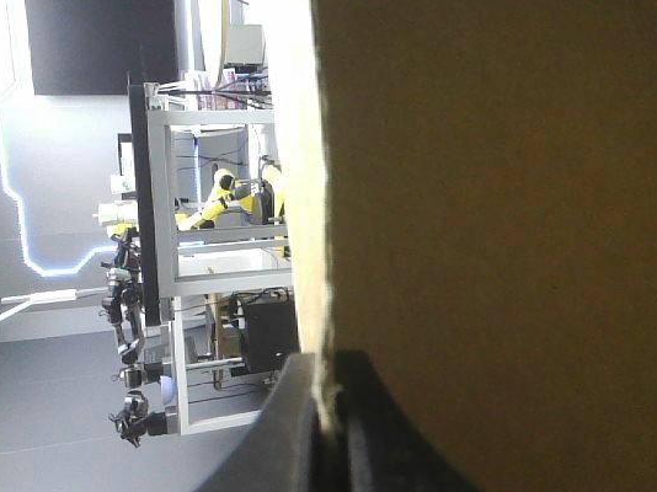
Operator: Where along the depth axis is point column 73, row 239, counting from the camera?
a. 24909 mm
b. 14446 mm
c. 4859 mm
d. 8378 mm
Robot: c. 4859 mm
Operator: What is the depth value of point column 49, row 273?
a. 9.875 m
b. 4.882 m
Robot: b. 4.882 m
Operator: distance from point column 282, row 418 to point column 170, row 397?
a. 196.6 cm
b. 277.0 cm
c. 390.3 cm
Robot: b. 277.0 cm
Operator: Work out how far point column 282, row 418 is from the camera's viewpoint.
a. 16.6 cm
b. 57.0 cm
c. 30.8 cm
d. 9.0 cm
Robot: d. 9.0 cm
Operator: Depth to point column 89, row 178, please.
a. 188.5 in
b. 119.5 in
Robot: a. 188.5 in
